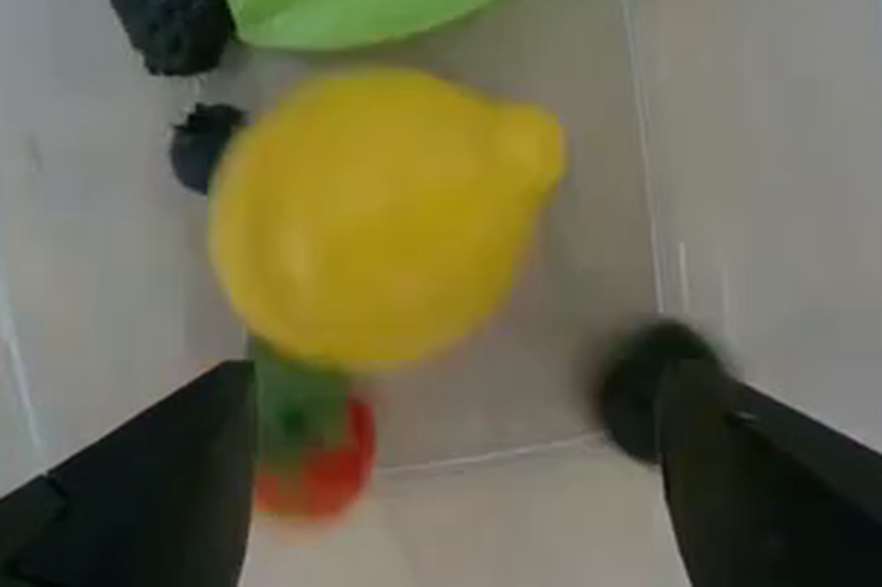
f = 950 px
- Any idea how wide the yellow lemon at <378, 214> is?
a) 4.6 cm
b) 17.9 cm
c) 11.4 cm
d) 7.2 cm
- a) 4.6 cm
